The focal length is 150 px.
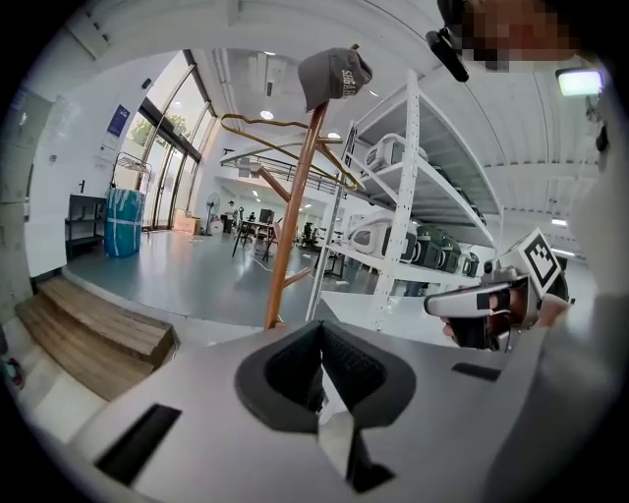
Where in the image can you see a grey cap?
(333, 73)

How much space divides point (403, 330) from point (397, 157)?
0.962 metres

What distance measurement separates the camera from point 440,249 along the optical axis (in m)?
0.831

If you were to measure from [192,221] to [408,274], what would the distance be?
518.7cm

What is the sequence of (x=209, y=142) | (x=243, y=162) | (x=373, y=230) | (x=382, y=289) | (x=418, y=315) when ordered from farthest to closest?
(x=209, y=142), (x=418, y=315), (x=373, y=230), (x=382, y=289), (x=243, y=162)

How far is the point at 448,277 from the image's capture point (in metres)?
0.615

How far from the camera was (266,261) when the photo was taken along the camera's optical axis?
2862 millimetres

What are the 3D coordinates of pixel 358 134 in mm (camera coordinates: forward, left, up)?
(909, -315, 857)

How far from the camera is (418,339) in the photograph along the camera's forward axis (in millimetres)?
666

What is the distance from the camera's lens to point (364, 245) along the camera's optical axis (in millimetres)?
732

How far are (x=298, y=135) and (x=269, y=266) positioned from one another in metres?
2.473

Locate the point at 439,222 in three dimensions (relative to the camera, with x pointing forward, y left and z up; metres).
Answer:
(1.119, -1.146, 0.249)

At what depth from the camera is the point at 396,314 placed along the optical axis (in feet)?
3.138

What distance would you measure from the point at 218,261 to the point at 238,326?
1.663 m

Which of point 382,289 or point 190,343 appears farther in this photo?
point 190,343

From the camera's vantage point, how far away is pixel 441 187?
50.4 cm

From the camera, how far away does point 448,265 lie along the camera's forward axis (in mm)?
875

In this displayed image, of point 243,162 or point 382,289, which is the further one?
point 382,289
